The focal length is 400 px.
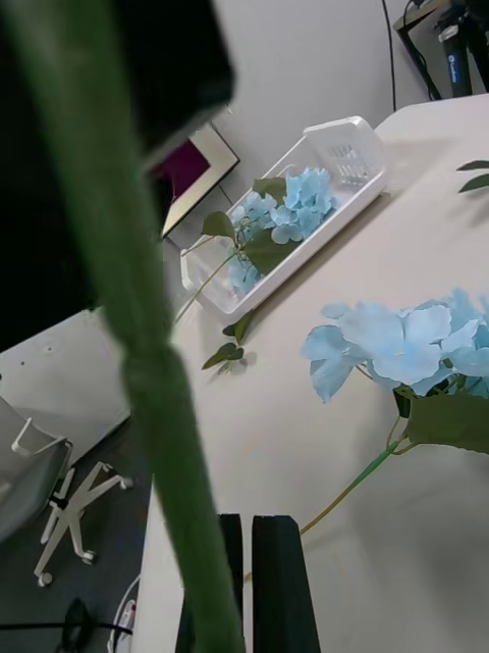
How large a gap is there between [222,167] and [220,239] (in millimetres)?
1424

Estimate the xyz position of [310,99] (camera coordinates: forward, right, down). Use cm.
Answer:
(204.6, 36.5, -117.5)

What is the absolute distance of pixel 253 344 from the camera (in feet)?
1.985

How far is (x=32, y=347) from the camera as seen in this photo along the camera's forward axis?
2578mm

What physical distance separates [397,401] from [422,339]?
0.097m

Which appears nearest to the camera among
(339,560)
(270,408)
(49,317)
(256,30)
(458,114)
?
(49,317)

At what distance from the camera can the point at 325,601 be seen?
0.268 meters

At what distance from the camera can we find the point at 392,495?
11.22 inches

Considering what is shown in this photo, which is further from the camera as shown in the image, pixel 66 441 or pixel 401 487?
pixel 66 441

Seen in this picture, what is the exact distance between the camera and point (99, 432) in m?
2.948

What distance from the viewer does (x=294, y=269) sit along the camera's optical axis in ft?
2.074

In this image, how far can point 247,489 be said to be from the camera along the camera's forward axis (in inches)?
15.65

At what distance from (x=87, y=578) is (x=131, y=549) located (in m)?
0.334

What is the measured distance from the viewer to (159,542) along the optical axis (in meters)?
0.440

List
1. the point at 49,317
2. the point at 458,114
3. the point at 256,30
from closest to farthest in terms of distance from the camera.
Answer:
the point at 49,317 → the point at 458,114 → the point at 256,30

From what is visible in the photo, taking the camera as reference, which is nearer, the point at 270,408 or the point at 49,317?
the point at 49,317

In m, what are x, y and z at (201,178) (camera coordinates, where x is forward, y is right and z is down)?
(2.055, -0.196, -0.770)

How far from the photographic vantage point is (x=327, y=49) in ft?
6.396

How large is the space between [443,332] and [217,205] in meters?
2.099

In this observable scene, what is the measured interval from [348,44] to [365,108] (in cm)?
30.6

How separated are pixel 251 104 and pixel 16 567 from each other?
10.269ft

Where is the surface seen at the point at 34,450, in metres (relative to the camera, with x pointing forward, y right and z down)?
(2.220, -1.146, 0.684)

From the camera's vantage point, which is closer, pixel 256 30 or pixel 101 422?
pixel 256 30
